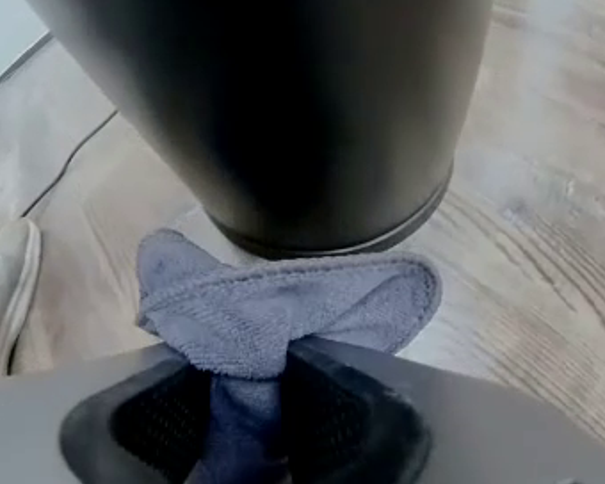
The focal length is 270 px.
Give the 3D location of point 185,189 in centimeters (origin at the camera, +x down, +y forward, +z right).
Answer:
(-4.8, 23.2, -10.8)

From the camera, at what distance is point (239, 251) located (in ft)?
0.654

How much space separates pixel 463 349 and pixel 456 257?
0.182ft

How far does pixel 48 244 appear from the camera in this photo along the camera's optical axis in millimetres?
238

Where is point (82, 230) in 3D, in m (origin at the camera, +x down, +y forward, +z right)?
(-0.006, 0.236, -0.239)

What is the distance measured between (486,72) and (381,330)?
0.929ft

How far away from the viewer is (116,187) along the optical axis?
25.3 centimetres

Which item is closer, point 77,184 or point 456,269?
point 456,269

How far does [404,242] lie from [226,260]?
0.414ft

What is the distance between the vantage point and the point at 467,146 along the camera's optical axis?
195 millimetres

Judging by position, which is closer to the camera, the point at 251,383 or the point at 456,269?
the point at 251,383

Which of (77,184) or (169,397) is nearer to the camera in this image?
(169,397)

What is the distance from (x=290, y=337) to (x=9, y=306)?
12.24 inches

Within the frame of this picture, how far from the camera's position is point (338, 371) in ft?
0.252

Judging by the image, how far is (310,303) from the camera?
93 millimetres

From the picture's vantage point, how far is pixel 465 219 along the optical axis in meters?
0.174

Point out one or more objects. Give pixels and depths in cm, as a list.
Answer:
- blue cloth [282, 306]: 9.0 cm

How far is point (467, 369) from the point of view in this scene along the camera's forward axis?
0.142m
